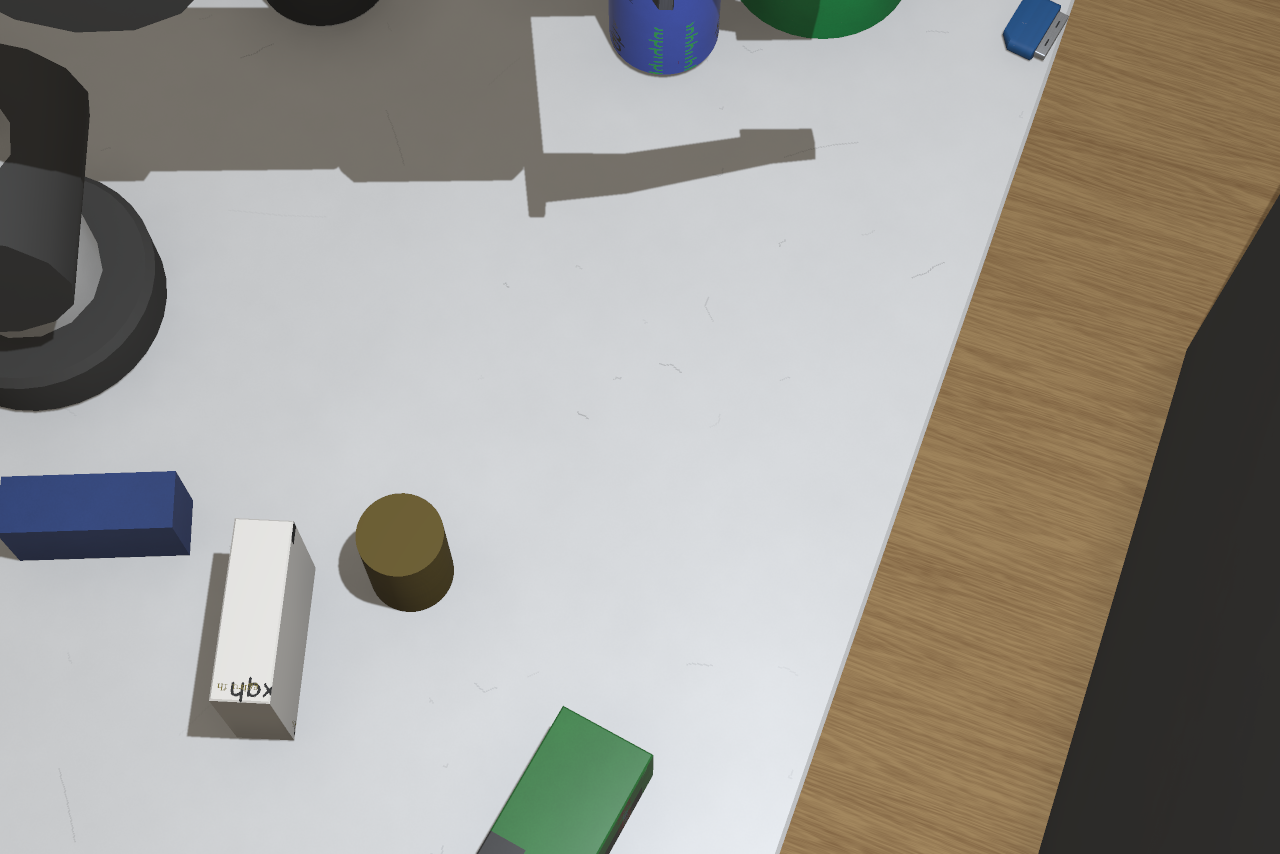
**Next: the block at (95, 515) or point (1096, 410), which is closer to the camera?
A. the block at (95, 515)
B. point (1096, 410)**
A

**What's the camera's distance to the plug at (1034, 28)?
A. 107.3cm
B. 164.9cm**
A

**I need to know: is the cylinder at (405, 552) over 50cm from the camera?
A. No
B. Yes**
B

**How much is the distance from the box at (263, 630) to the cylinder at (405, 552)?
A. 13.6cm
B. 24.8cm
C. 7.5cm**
C

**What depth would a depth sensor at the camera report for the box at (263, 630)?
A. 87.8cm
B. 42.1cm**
A

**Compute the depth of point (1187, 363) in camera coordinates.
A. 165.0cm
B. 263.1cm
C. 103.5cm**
A

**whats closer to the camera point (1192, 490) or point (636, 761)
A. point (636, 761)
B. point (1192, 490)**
A

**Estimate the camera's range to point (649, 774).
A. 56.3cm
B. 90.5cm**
B

